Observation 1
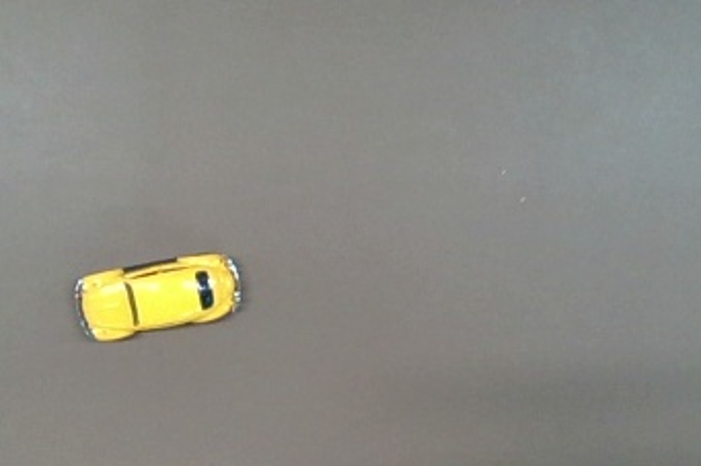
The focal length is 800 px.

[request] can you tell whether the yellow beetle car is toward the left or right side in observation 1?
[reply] left
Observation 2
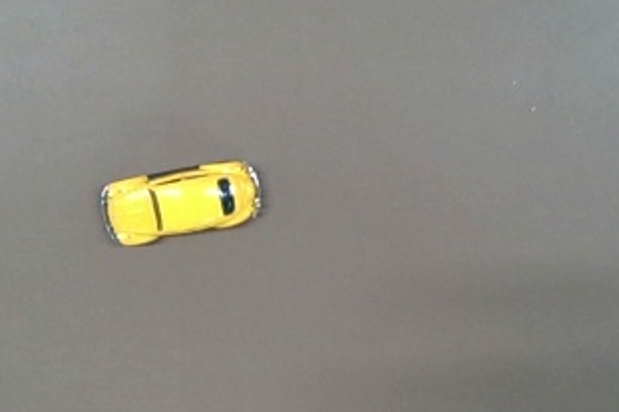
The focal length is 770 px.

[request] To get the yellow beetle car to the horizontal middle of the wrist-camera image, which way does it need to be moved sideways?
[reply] right
